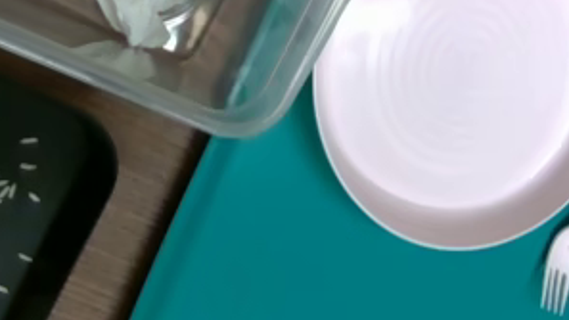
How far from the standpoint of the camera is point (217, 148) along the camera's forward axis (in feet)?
0.956

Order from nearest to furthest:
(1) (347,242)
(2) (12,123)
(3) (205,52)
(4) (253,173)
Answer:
(2) (12,123) < (3) (205,52) < (4) (253,173) < (1) (347,242)

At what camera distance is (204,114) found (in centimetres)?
19.3

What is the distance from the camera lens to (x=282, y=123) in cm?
30.3

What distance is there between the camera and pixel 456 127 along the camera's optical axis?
328mm

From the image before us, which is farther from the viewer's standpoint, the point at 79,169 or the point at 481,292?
the point at 481,292

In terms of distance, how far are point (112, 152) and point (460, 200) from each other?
0.183 metres

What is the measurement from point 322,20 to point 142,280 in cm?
16.9

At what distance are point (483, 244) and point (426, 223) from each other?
0.033 meters

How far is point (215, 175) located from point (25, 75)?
0.095 metres

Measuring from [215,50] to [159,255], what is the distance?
9.9cm

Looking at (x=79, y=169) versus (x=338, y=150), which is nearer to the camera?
(x=79, y=169)

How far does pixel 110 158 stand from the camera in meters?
0.279

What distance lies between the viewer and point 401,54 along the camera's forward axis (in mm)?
308

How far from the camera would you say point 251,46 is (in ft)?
0.802

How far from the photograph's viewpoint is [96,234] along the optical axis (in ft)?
0.949

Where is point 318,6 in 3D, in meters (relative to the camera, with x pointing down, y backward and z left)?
(-0.049, -0.194, -0.011)

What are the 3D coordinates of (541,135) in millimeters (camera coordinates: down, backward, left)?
(-14, -345, -143)

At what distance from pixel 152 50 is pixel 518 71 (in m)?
0.194

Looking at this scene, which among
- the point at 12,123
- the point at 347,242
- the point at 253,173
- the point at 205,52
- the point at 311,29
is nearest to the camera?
the point at 311,29

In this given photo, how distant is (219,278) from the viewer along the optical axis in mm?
314

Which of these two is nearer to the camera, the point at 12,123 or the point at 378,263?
the point at 12,123

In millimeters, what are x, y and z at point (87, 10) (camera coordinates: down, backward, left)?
(-64, -262, 85)
